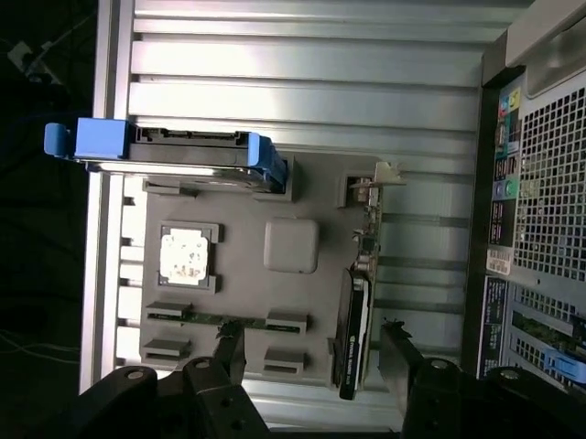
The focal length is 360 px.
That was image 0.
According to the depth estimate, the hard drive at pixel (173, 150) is 186 mm from the camera.
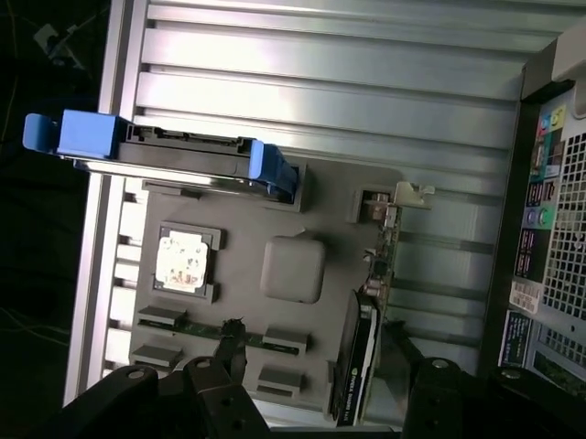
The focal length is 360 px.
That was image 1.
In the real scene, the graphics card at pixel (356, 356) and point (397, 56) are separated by 239 mm, point to point.
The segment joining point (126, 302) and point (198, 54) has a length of 236 mm.
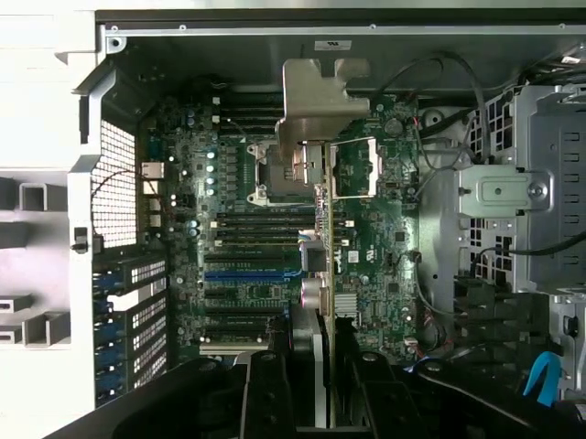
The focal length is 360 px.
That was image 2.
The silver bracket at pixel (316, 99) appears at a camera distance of 110 mm.
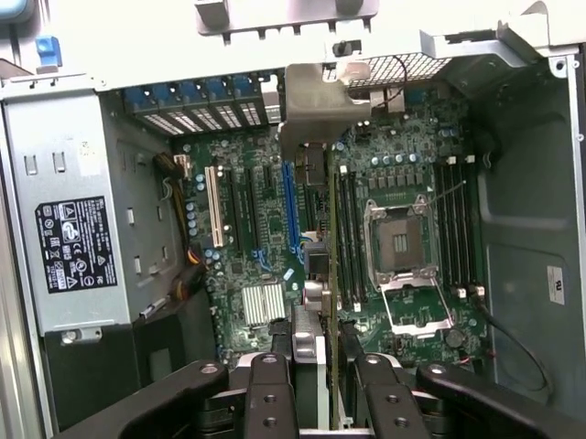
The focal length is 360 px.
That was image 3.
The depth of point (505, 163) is 345 mm.
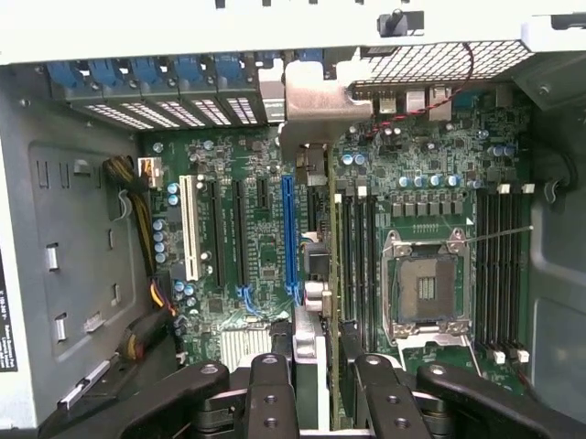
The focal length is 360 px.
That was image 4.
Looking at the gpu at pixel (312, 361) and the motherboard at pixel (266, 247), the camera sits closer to the gpu.
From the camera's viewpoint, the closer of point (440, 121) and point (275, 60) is point (275, 60).
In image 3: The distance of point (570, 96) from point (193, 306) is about 337 mm.
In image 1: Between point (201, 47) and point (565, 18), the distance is 299 mm.
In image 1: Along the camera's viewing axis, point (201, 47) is 321 mm out.
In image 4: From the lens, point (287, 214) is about 298 mm away.
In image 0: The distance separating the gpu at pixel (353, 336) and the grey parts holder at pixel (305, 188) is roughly 138 mm.
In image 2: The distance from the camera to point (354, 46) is 298 mm.
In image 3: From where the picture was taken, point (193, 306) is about 332 mm away.
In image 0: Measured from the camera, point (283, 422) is 342 mm away.
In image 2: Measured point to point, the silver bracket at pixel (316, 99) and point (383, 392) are 83 mm apart.
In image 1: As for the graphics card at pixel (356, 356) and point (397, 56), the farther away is point (397, 56).
